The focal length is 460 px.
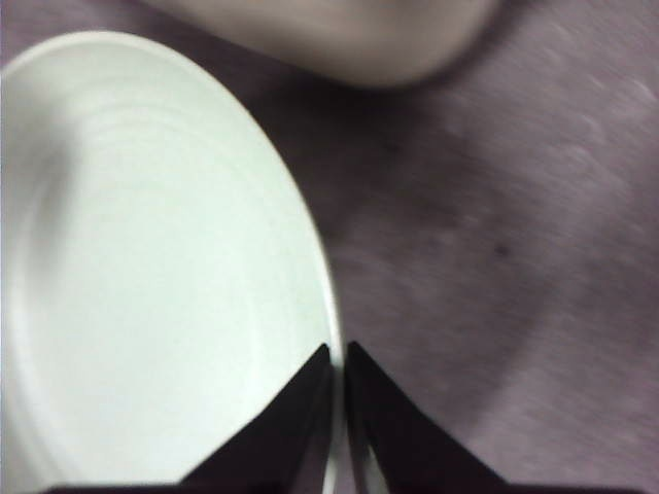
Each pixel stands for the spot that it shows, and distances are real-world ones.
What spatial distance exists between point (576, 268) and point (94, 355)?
18.8 cm

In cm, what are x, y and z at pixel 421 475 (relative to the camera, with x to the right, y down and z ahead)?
(1.2, 3.3, 6.7)

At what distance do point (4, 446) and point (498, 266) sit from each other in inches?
8.57

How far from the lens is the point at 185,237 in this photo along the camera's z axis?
0.506 feet

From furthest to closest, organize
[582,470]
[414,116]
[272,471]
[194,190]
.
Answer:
1. [414,116]
2. [582,470]
3. [194,190]
4. [272,471]

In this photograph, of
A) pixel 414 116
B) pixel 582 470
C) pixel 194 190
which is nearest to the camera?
pixel 194 190

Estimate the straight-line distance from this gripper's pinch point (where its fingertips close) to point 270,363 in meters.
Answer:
0.030

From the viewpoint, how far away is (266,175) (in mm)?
133

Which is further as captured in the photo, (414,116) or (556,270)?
(414,116)

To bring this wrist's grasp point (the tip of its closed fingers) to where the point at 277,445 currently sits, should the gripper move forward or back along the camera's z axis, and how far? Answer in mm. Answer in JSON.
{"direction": "back", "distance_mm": 48}

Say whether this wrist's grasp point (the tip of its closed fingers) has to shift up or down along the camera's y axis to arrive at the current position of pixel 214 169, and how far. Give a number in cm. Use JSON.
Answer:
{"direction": "up", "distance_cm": 5.3}

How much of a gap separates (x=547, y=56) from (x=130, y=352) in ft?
0.661

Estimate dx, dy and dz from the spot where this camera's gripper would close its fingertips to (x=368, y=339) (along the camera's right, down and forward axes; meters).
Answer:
(0.013, 0.013, 0.086)

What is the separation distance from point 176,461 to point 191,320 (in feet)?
0.169

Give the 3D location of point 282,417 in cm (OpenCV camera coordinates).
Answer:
(-1.0, 3.1, 8.4)

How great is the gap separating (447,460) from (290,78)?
0.687ft

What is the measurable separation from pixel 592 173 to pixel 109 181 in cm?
18.3

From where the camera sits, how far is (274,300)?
0.140m

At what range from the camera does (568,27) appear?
0.192 metres

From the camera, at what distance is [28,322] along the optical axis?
19.1cm

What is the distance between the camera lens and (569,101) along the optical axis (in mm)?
189

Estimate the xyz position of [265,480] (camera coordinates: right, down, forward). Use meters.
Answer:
(-0.010, 0.034, 0.067)

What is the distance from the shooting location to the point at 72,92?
0.157m

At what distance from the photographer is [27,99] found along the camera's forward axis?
16.2 cm

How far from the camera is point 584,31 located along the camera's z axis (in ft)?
0.622

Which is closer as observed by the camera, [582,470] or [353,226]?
[582,470]

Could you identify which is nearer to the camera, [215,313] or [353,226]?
[215,313]
